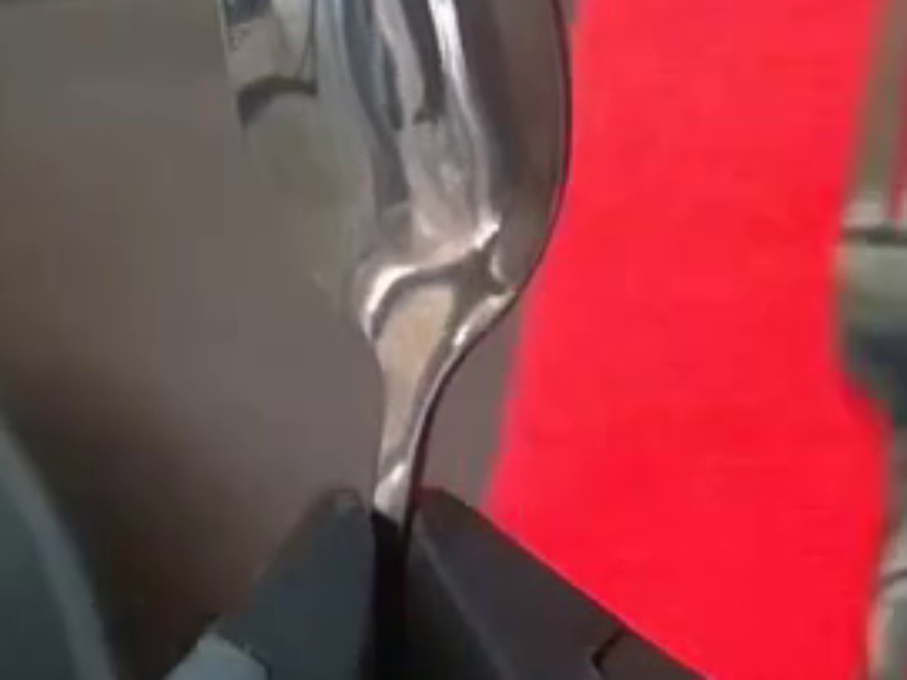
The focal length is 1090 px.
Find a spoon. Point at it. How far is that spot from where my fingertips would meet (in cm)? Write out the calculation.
Where the fingertips would meet: pixel (410, 537), depth ≈ 10.9 cm
Spoon: pixel (389, 8), depth ≈ 10.1 cm
Ahead = object depth - fingertip depth = 10.1 - 10.9 = -0.8 cm
Right of the fingertips ≈ -0.3 cm
Down from the fingertips ≈ -5.0 cm
Distance = √(ahead² + right² + down²) = √((-0.8)² + (-0.3)² + (-5.0)²) = 5.1 cm
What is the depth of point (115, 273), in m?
0.20
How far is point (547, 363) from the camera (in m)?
0.15
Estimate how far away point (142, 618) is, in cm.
17.6
